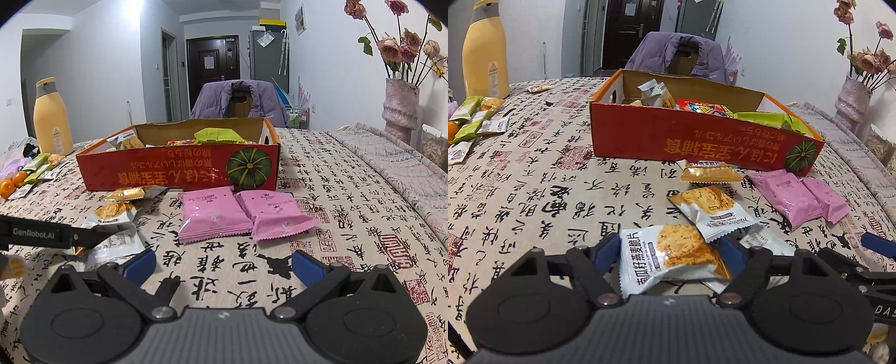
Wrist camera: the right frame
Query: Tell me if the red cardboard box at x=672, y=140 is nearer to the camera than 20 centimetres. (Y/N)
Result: N
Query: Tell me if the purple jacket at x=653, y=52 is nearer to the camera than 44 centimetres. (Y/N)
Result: N
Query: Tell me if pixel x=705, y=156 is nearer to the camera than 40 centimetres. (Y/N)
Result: Y
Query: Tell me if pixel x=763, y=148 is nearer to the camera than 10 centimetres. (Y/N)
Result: N
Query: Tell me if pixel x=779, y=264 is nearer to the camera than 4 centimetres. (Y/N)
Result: N
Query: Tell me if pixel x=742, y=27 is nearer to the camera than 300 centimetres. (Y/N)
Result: Y
